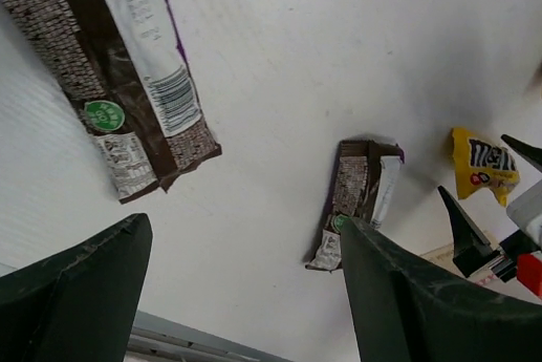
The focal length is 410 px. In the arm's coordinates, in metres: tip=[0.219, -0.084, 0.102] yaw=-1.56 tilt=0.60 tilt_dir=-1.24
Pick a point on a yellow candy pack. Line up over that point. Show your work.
Yellow candy pack: at (482, 164)
Spot straight below the gripper: (171, 133)
Offset right in the picture ≈ 0.279 m
Offset up in the picture ≈ -0.127 m
Picture right, in the arm's axes = (cos(yaw), sin(yaw)) = (cos(-1.56), sin(-1.56)) = (0.011, -1.000)
Picture up, in the arm's axes = (-sin(yaw), cos(yaw)) = (1.000, 0.011)
Move = offset right × picture right + offset up × picture up = 0.279 × (0.011, -1.000) + (-0.127) × (1.000, 0.011) = (-0.124, -0.280) m
Goal = tip + move = (0.219, -0.084) + (-0.124, -0.280) = (0.095, -0.364) m
Length of the move = √((-0.124)² + (-0.280)²) = 0.306 m
Lined up before moving (within 0.02 m)? 0.306 ≥ 0.02, so no
